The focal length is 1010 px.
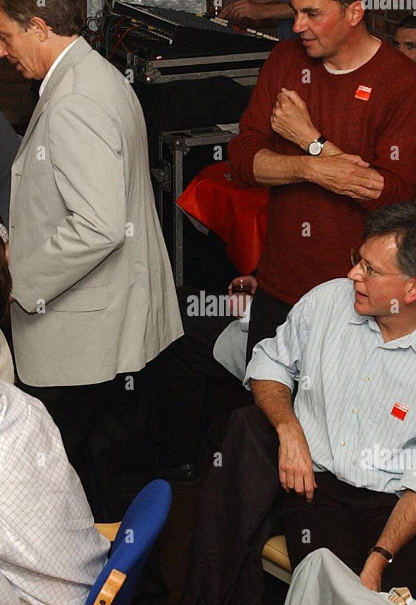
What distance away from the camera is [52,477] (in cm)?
169

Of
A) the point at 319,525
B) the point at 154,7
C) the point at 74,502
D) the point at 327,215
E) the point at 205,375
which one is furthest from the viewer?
the point at 154,7

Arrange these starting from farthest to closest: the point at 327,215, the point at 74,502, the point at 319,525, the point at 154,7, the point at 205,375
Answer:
1. the point at 154,7
2. the point at 205,375
3. the point at 327,215
4. the point at 319,525
5. the point at 74,502

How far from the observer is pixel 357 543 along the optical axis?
81.8 inches

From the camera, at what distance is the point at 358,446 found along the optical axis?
2135mm

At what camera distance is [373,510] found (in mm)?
2128

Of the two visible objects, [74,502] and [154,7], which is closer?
[74,502]

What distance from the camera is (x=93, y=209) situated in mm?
2119

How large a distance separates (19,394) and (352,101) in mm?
1123

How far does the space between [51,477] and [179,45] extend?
289 cm

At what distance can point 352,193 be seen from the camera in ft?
7.70

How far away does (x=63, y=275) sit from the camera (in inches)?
85.5

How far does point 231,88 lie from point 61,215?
2.04 m

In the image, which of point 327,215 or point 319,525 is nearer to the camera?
point 319,525

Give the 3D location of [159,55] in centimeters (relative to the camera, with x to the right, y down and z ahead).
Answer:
(-19, -100, 413)

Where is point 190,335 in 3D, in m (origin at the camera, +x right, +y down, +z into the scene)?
(-0.05, 0.10, 3.01)

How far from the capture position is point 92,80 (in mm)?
2149

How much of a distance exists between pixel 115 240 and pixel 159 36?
7.89 ft

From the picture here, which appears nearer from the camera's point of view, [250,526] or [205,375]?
[250,526]

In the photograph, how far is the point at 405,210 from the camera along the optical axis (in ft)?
6.94

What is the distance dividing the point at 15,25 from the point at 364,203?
0.88 meters

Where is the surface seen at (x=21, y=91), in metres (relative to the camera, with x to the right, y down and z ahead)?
(-1.14, -1.29, 6.22)

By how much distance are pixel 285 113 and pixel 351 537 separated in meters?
1.00
